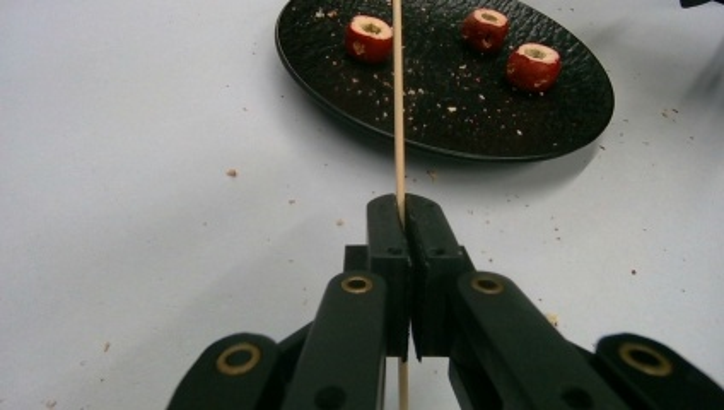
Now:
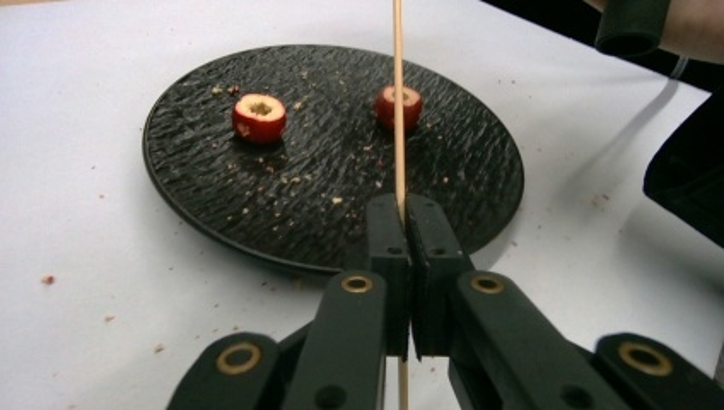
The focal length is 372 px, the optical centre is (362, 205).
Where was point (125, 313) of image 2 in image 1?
[302, 197]
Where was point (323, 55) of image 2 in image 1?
out of view
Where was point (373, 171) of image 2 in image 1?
[473, 86]
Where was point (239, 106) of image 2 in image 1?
[354, 26]
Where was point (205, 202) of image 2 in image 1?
[352, 107]
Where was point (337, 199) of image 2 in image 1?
[451, 108]
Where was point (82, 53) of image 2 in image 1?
out of view
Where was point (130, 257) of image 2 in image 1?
[289, 156]
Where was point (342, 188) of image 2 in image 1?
[452, 100]
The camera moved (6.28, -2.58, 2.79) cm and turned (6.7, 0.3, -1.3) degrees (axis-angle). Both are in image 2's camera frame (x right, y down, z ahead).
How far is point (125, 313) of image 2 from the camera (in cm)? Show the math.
Match in image 1: (302, 197)
Lens distortion: small
With the camera's turn undone = (302, 197) rotated by (-6.7, -0.3, 1.3) degrees = (299, 239)
Shift in x = 299 - 125 = 174 px
Pixels from centre = 299 - 362 = -63 px
Depth = (focal length * move right - pixels from centre * move ahead) / shift = (372 * 6.28 - (-63) * 2.79) / 174 = (2336.16 - (-175.77)) / 174 = 2511.93 / 174 = 14.4 cm
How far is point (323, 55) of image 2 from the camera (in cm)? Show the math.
Match in image 1: out of view, so can't triangulate
Estimated depth ~ 27.9 cm
